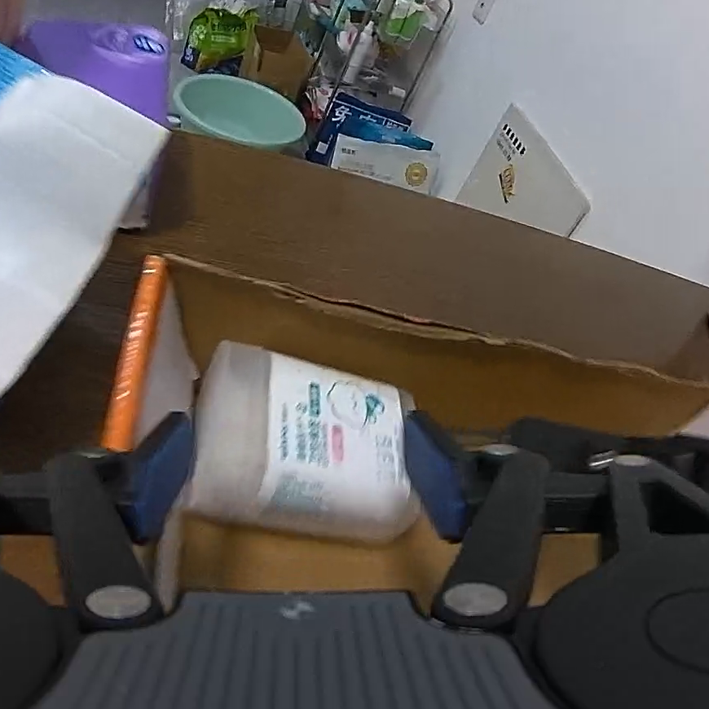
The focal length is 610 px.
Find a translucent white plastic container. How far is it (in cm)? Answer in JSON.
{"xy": [300, 446], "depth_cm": 20.7}
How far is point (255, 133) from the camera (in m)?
1.83
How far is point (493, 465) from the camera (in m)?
0.10
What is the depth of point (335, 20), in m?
2.05
